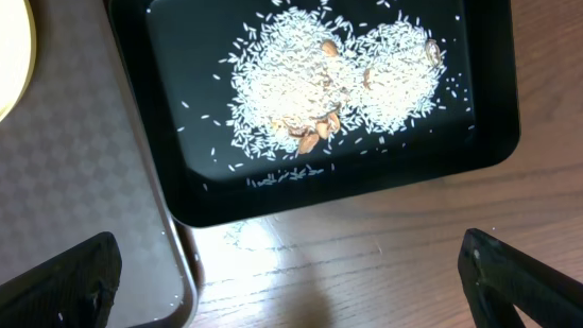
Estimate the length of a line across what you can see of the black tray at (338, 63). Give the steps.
True size ≈ 27.9 cm
Opposite edges: (138, 105), (511, 28)
Size in pixels = √((511 − 138)² + (105 − 28)²) = 381 px
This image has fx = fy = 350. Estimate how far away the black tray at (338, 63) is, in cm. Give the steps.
Depth = focal length × true size ÷ size in pixels = 350 × 27.9 ÷ 381 = 25.6 cm
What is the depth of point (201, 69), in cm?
27.6
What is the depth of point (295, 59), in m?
0.272
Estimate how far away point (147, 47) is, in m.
0.267
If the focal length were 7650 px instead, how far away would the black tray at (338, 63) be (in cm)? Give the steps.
Depth = focal length × true size ÷ size in pixels = 7650 × 27.9 ÷ 381 = 560.2 cm
